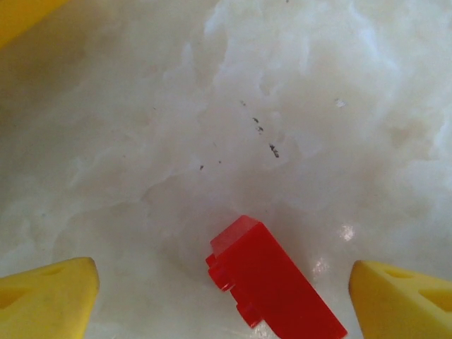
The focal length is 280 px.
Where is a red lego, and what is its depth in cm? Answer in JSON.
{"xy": [248, 264], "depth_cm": 9.0}
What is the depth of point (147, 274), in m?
0.116
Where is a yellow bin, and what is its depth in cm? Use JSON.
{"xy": [19, 14], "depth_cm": 9.0}
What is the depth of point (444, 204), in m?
0.133
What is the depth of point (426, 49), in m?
0.139
